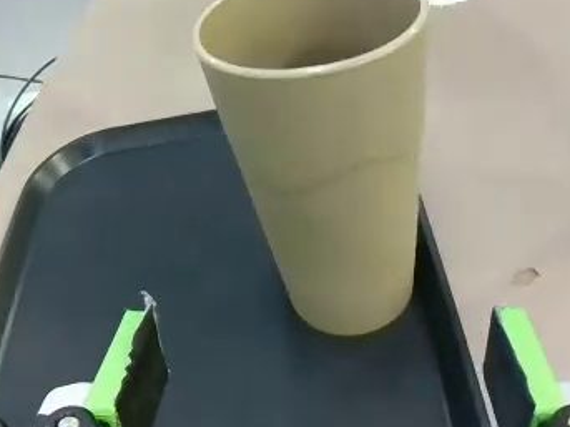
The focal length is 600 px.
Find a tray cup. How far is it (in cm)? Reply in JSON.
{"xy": [268, 44], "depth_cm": 25.2}
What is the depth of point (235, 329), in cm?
30.0
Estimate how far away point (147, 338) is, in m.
0.13
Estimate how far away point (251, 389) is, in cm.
27.2
